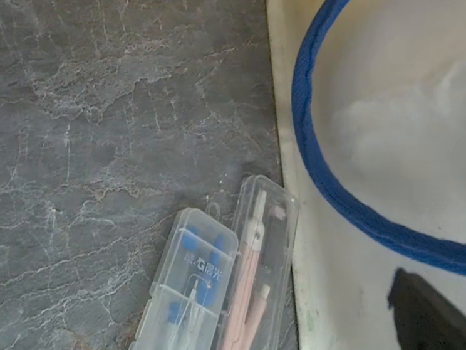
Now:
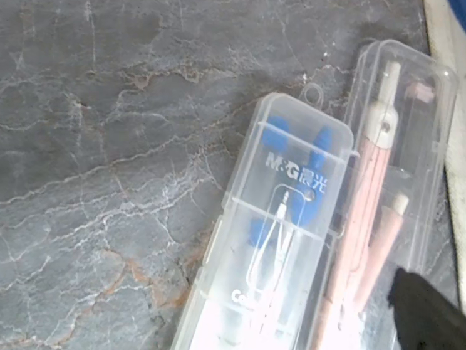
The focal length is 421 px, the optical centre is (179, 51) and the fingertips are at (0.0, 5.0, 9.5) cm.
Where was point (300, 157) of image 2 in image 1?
[204, 255]
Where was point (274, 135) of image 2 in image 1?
[189, 238]
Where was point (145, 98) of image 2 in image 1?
[101, 207]
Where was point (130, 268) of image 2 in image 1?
[80, 344]
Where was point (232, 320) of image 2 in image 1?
out of view
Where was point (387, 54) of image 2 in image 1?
[259, 184]
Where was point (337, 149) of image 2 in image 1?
[228, 250]
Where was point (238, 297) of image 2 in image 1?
out of view
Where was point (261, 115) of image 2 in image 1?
[181, 223]
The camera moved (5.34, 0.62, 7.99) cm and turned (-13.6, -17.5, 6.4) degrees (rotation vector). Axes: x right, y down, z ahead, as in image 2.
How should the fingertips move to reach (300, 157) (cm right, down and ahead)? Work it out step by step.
Match in image 1: (204, 255)
Lens distortion: small
With the camera's turn undone = (204, 255) rotated by (13.6, 17.5, -6.4) degrees = (350, 141)
Parallax in x = 350 − 300 = 50 px
Pixels from centre = 350 − 179 = 171 px
Depth = (focal length × move right − pixels from centre × move ahead) / parallax = (421 × 5.34 − 171 × 7.99) / 50 = (2248.14 − 1366.29) / 50 = 881.85 / 50 = 17.6 cm
Right of the camera ≈ 5.0 cm
Down from the camera ≈ 4.1 cm
From the fingertips = (right, down, depth) − fingertips = (5.0, 4.1, 17.6) − (0.0, 5.0, 9.5) = (5.0, -0.9, 8.1) cm
Between the fingers? no
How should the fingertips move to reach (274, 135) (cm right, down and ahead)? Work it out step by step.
Match in image 1: (189, 238)
Lens distortion: small
With the camera's turn undone = (189, 238) rotated by (13.6, 17.5, -6.4) degrees = (333, 126)
Parallax in x = 333 − 274 = 59 px
Pixels from centre = 333 − 179 = 154 px
Depth = (focal length × move right − pixels from centre × move ahead) / parallax = (421 × 5.34 − 154 × 7.99) / 59 = (2248.14 − 1230.46) / 59 = 1017.68 / 59 = 17.2 cm
Right of the camera ≈ 3.9 cm
Down from the camera ≈ 3.2 cm
From the fingertips = (right, down, depth) − fingertips = (3.9, 3.2, 17.2) − (0.0, 5.0, 9.5) = (3.9, -1.8, 7.7) cm
Between the fingers? no
